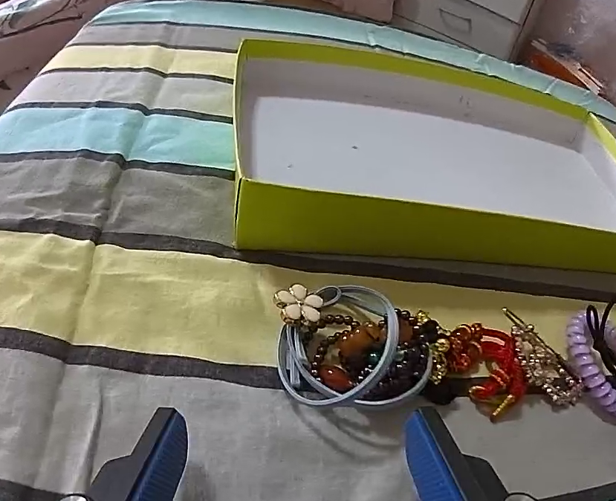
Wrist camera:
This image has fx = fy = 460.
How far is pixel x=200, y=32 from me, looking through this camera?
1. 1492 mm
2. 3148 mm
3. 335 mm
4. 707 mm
3
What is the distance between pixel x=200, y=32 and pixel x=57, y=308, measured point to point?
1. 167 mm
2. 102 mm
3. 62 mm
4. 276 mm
4
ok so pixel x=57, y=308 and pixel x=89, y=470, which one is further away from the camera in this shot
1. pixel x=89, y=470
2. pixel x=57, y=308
2
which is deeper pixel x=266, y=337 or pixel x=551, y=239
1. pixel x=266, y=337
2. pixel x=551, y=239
2
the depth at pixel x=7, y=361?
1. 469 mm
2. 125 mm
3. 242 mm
2
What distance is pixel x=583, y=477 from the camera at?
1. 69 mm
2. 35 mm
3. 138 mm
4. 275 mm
3
